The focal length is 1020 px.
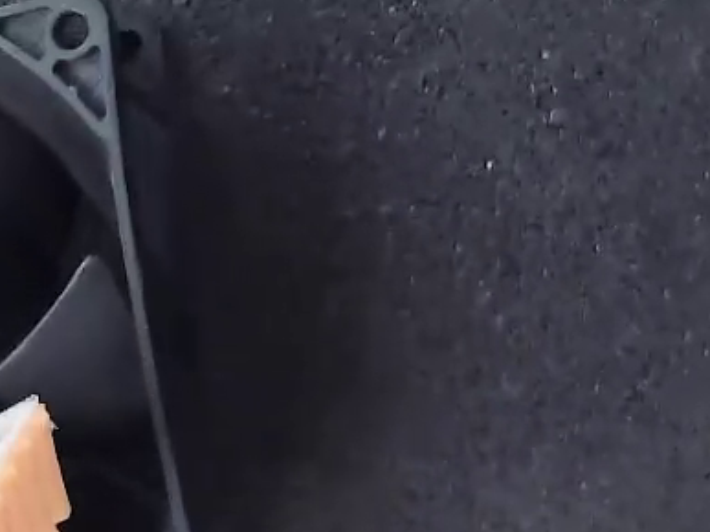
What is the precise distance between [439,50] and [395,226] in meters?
0.026

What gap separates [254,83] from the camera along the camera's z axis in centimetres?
14.2

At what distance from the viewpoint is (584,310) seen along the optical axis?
0.144m

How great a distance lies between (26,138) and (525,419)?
0.266 ft

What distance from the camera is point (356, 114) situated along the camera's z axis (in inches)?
5.60

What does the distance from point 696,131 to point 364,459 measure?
6.9 cm

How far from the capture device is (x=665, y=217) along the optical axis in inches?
5.62

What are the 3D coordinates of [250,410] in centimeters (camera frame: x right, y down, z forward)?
(-1.5, 2.1, 14.7)

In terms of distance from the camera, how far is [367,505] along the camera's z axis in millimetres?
148

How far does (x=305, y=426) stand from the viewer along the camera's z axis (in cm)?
14.7

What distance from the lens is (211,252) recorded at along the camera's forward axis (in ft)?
0.474

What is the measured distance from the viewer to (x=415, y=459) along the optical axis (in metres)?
0.147

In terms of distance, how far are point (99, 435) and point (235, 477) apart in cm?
2.8

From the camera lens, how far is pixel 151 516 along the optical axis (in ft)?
0.423

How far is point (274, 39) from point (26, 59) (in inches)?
1.65

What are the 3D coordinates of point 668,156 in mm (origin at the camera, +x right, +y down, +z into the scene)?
(46, -16, 142)

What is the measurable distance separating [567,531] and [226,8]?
9.3 centimetres

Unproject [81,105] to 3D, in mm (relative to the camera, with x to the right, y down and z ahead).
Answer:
(-32, -19, 112)
